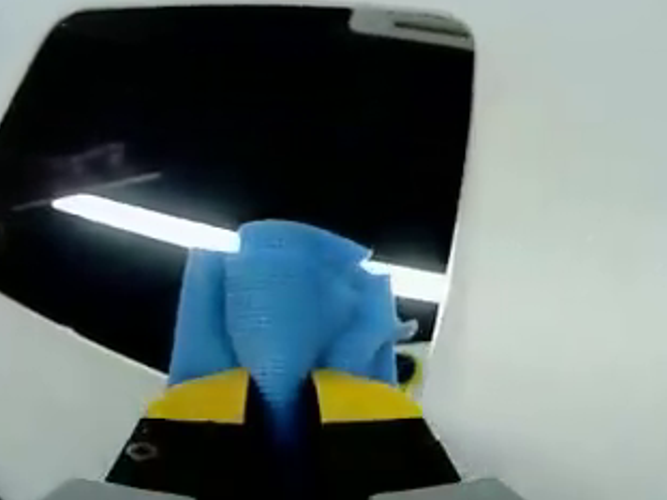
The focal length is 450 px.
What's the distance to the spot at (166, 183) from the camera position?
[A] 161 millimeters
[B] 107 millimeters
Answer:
A
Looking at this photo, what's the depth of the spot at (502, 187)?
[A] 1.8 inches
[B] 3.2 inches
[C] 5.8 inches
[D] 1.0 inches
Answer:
C
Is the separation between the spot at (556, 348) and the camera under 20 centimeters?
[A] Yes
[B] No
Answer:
A
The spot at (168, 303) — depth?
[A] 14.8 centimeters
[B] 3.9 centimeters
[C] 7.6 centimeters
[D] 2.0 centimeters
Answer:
A
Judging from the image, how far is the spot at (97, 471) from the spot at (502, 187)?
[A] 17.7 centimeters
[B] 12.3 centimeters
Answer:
A
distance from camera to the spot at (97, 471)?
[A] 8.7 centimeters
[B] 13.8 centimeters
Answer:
B
